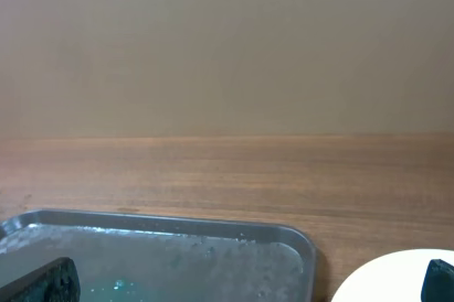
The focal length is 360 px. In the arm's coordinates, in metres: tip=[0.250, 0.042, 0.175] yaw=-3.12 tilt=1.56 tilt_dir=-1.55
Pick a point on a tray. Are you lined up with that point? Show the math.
Tray: at (191, 281)
Spot straight below the gripper: below the image
Gap right in the image ≈ -0.080 m
Gap up in the image ≈ 0.188 m
Image right, in the arm's axes = (cos(yaw), sin(yaw)) = (cos(-3.12), sin(-3.12)) = (-1.000, -0.022)
Image up, in the arm's axes = (-sin(yaw), cos(yaw)) = (0.022, -1.000)
Move = gap right × image right + gap up × image up = -0.080 × (-1.000, -0.022) + 0.188 × (0.022, -1.000) = (0.084, -0.186) m
New position = tip + move = (0.250, 0.042) + (0.084, -0.186) = (0.334, -0.144) m
Distance to move = √(0.084² + (-0.186)²) = 0.204 m
Lined up (within 0.02 m)? 0.204 ≥ 0.02, so no
